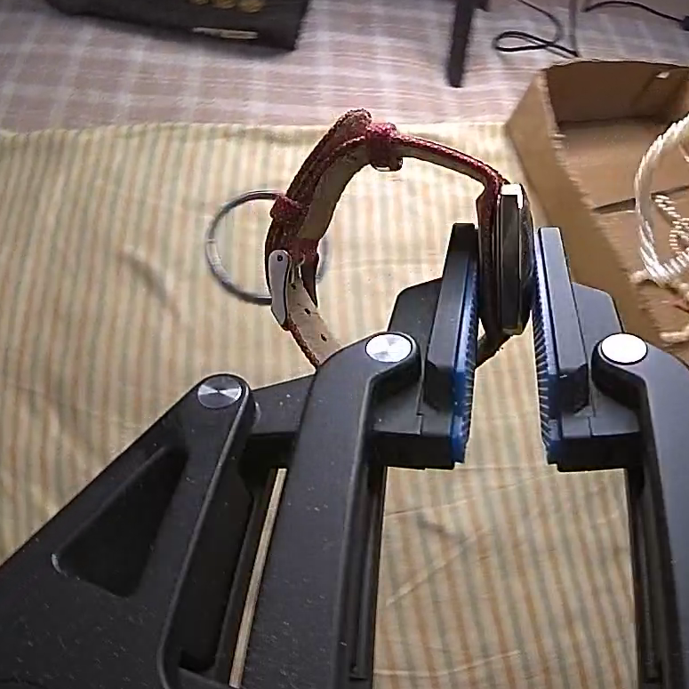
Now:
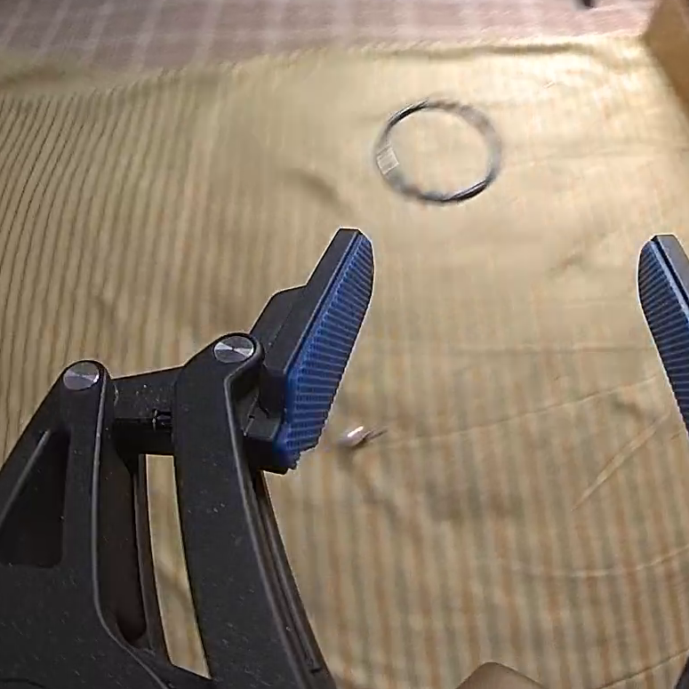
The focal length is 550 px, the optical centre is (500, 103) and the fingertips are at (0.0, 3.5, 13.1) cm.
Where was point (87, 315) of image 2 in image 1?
out of view
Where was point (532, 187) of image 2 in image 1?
[361, 292]
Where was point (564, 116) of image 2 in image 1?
[406, 214]
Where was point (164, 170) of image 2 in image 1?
[10, 239]
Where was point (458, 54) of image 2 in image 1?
[301, 139]
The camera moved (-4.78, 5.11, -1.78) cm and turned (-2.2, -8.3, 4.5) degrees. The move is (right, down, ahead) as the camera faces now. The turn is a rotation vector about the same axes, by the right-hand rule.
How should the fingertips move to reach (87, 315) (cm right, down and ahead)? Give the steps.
Match in image 1: out of view, so can't triangulate
Estimated depth ≈ 20.6 cm
Right of the camera ≈ -21.1 cm
Down from the camera ≈ 10.8 cm
From the fingertips = (right, down, depth) - fingertips = (-21.1, 10.8, 20.6) - (0.0, 3.5, 13.1) = (-21.1, 7.3, 7.5) cm
Between the fingers? no
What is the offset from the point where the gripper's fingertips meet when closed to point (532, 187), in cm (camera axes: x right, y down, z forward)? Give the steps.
Match in image 1: (361, 292)
Lens distortion: too large to triangulate
Estimated depth ≈ 31.9 cm
Right of the camera = (x - centre x) · depth / focal length = (532 - 500) · 31.9 / 550 = 1.9 cm
Down from the camera = (y - centre y) · depth / focal length = (187 - 103) · 31.9 / 550 = 4.9 cm
From the fingertips = (right, down, depth) - fingertips = (1.9, 4.9, 31.9) - (0.0, 3.5, 13.1) = (1.9, 1.4, 18.8) cm
Between the fingers? no
